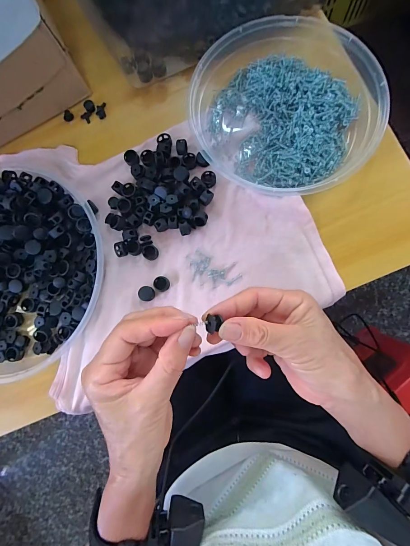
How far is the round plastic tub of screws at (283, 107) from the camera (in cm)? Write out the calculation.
Edges: (188, 104), (389, 104)
True size: about 22.0 cm
Size in pixels = 389 - 188 = 201 px
Focal length: about 280 px
Distance = focal length * true size / size in pixels = 280 * 22.0 / 201 = 30.6 cm
